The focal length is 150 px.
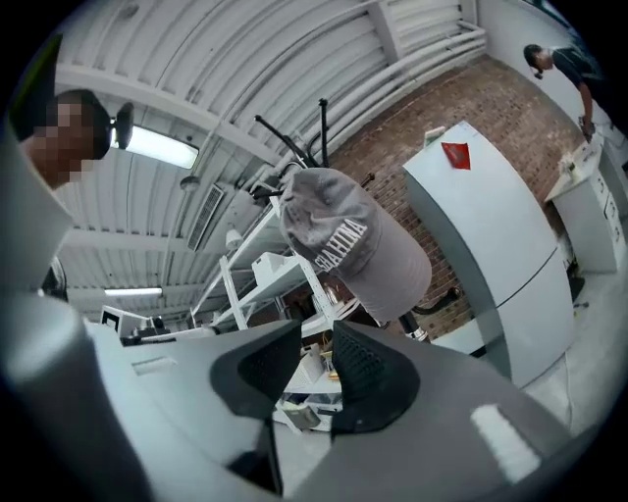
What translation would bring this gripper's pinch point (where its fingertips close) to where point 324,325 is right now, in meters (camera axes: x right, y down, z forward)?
(0.052, 0.371, 0.676)

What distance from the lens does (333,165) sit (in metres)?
1.564

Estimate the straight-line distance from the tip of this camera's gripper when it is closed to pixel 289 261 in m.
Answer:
0.852

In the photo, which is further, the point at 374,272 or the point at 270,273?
the point at 270,273

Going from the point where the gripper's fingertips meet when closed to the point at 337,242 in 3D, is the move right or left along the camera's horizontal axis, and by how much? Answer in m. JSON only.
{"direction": "right", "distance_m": 0.030}

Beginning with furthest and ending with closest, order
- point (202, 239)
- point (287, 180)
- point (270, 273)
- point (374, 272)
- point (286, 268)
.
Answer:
point (202, 239)
point (287, 180)
point (270, 273)
point (286, 268)
point (374, 272)

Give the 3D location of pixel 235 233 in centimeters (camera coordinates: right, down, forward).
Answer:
(-90.7, -18.0, 152.9)

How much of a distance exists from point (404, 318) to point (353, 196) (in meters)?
0.276

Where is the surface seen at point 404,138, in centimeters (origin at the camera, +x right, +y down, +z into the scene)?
(87.4, -110.2, 113.3)

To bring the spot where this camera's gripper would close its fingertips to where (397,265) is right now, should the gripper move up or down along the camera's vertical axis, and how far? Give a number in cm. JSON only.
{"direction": "up", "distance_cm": 3.4}

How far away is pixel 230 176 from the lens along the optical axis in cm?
159.8

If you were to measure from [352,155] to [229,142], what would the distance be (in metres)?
1.340

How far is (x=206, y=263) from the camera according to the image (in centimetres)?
292.2

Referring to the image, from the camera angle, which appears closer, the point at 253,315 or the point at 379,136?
the point at 379,136

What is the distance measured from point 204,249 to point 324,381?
2.367 meters

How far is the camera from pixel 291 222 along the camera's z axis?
19.8cm

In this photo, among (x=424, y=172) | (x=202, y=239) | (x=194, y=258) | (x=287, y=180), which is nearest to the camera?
(x=424, y=172)

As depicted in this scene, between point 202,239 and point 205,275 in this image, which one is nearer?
point 202,239

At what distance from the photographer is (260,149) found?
1370 mm

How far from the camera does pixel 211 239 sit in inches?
75.61

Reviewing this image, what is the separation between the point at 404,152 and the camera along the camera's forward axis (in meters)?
1.143

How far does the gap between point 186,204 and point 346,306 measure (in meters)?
2.258

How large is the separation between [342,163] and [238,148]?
1.175 metres

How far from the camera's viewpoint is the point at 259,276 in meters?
1.238

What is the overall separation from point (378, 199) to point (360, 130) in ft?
2.933

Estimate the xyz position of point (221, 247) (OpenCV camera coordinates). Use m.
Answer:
(-1.549, -0.039, 2.177)

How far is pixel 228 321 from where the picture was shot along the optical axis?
1.853 m
